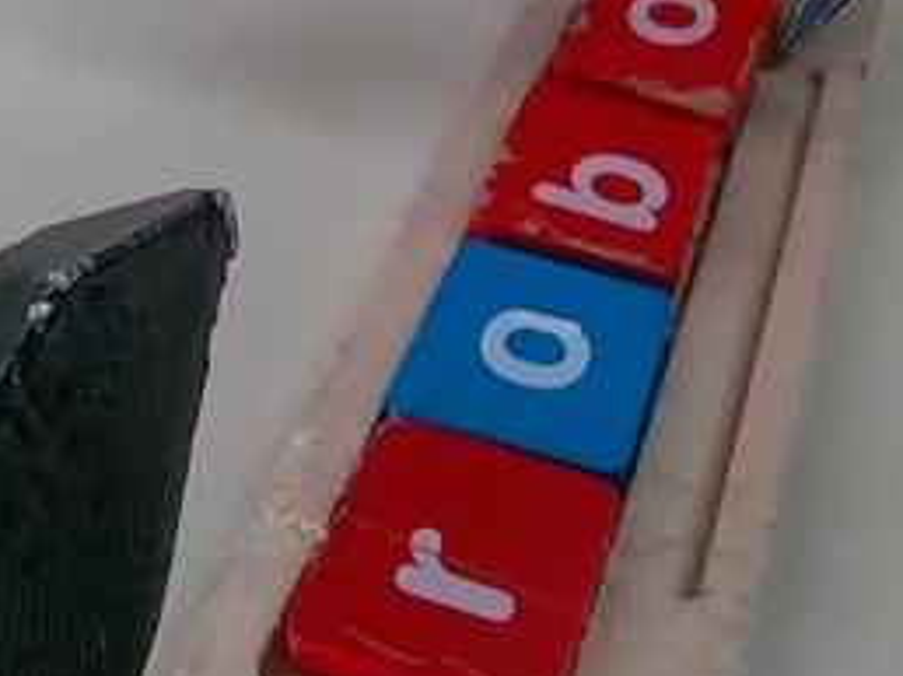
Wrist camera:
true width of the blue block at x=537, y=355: 3 cm
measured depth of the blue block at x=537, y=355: 18 cm
